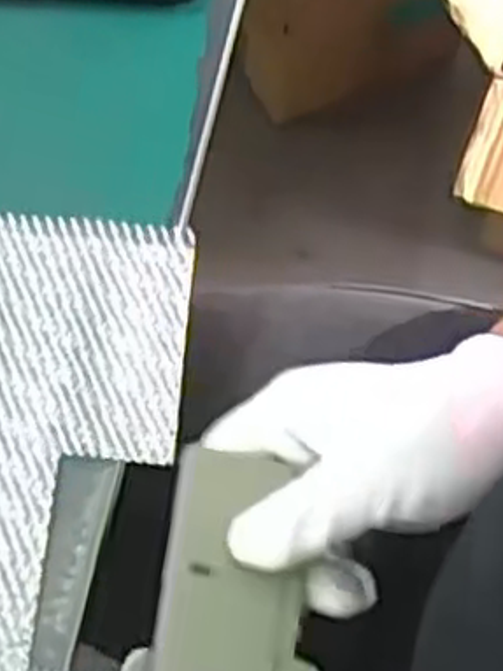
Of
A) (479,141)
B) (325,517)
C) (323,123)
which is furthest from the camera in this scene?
(323,123)

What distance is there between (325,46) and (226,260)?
0.25 m

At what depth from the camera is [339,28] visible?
3.990 ft

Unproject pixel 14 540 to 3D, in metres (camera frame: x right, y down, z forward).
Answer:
(-0.083, 0.072, 0.411)

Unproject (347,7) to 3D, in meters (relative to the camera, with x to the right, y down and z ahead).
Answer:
(0.102, -0.343, 1.196)

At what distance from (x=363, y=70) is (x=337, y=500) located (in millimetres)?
922

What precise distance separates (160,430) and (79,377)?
0.04m

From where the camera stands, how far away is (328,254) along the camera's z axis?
130.3cm

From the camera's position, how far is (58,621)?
1.332 feet

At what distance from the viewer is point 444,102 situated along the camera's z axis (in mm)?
1299

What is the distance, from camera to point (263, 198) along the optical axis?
1.29 meters

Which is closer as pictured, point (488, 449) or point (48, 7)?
point (488, 449)

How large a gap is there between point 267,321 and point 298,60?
2.272 feet

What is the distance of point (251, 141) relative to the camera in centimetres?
128.9

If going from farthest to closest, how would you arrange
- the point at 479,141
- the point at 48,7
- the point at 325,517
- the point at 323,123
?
1. the point at 323,123
2. the point at 479,141
3. the point at 48,7
4. the point at 325,517

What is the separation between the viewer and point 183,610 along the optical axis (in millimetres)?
407

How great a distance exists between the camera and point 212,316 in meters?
0.62

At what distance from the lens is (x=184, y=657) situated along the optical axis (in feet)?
1.32

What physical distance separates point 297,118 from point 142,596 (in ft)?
2.52

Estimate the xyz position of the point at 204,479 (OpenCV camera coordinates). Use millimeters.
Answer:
(-17, 51, 423)

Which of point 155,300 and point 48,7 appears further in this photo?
point 48,7

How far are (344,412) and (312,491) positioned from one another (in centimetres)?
3.8
